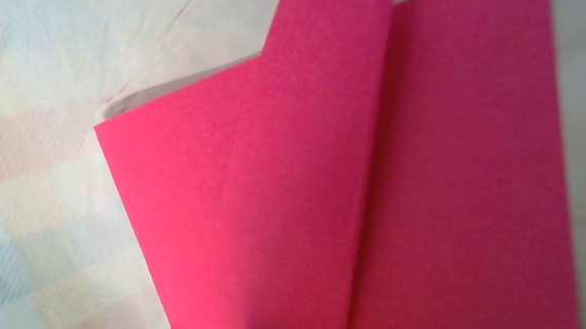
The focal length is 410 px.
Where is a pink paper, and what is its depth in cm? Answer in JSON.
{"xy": [465, 326], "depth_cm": 5.4}
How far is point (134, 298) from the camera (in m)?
0.138
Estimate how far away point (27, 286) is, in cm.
25.9
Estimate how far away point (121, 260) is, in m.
0.133
